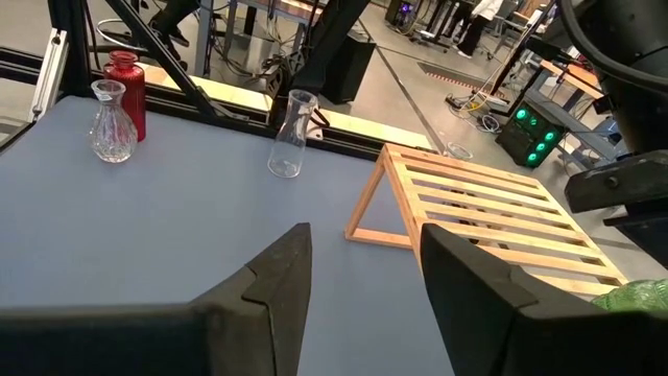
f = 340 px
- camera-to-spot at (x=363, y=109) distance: 2886 millimetres
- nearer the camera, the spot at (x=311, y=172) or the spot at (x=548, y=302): the spot at (x=548, y=302)
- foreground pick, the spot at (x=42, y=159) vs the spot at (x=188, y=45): the spot at (x=42, y=159)
